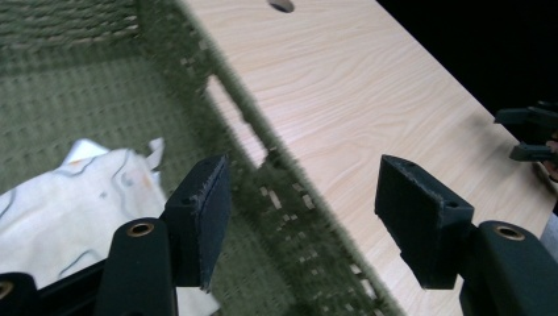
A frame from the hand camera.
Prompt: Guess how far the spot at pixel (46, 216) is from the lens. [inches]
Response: 7.7 inches

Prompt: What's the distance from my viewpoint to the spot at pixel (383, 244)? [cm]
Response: 30.2 centimeters

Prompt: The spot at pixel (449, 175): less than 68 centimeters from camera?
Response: Yes

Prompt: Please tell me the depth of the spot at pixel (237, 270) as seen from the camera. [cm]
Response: 23.6 centimeters

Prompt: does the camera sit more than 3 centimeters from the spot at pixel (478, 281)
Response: Yes

